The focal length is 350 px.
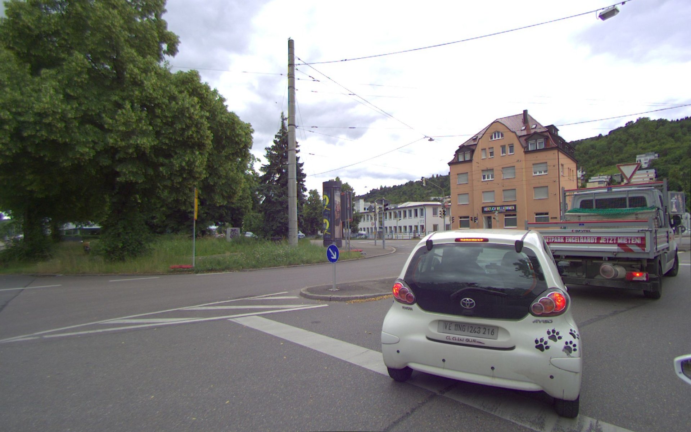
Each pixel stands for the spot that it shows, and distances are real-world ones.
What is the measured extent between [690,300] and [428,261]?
20.6 feet

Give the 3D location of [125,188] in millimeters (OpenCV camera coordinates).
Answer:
(-11625, -1497, 18519)

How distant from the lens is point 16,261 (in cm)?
1999

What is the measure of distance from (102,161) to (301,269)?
9.35 meters

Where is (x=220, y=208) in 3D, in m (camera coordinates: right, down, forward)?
(-12.83, -1.00, 35.50)

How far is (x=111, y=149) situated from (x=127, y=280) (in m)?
7.38

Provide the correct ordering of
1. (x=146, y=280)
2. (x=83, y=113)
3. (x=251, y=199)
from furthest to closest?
(x=251, y=199) → (x=83, y=113) → (x=146, y=280)

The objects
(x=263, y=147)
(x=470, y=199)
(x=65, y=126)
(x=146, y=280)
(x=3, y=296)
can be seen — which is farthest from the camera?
(x=470, y=199)

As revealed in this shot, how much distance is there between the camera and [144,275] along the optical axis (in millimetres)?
12850

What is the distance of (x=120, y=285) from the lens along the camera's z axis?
32.3ft

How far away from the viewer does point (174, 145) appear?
1556cm

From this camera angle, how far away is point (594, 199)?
8976 millimetres

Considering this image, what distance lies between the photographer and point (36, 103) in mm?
12269

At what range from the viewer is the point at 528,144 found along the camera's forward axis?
50.2m

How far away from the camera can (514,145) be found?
50.7 m

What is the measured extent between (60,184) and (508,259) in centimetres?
2627

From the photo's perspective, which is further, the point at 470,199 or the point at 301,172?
the point at 470,199

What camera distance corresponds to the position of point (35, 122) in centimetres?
1274

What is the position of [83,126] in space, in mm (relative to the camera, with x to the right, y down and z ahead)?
(-10710, -3588, 14337)

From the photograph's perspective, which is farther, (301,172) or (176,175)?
(301,172)

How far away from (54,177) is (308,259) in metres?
15.0

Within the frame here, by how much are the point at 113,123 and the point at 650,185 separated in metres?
17.5

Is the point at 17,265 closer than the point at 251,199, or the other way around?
the point at 17,265
